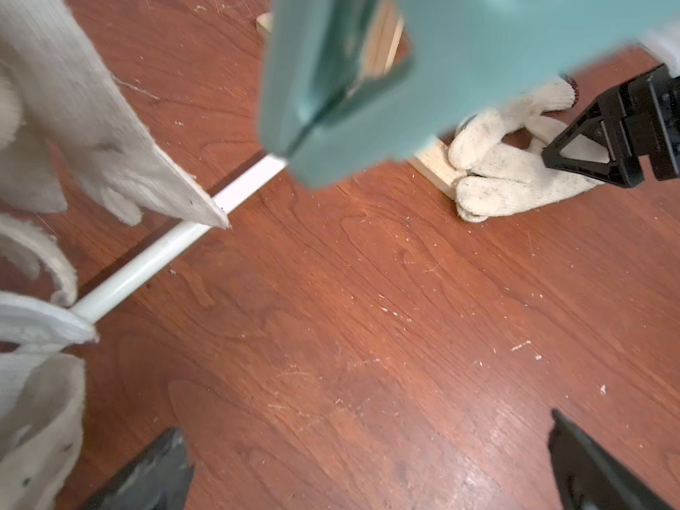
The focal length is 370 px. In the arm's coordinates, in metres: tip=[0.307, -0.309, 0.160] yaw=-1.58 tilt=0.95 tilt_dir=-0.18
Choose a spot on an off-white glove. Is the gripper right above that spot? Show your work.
Off-white glove: pixel (511, 185)
Going straight down, the gripper lands at: (315, 430)
Offset right in the picture: about 0.152 m
Offset up in the picture: about 0.173 m
Picture right, in the arm's axes = (cos(yaw), sin(yaw)) = (cos(-1.58), sin(-1.58)) = (-0.009, -1.000)
Picture up, in the arm's axes = (-sin(yaw), cos(yaw)) = (1.000, -0.009)
Move = offset right * picture right + offset up * picture up = 0.152 * (-0.009, -1.000) + 0.173 * (1.000, -0.009) = (0.172, -0.154) m
Goal = tip + move = (0.307, -0.309) + (0.172, -0.154) = (0.479, -0.463) m
Distance to move = sqrt(0.172^2 + (-0.154)^2) = 0.231 m
Lined up (within 0.02 m)? 0.231 >= 0.02, so no
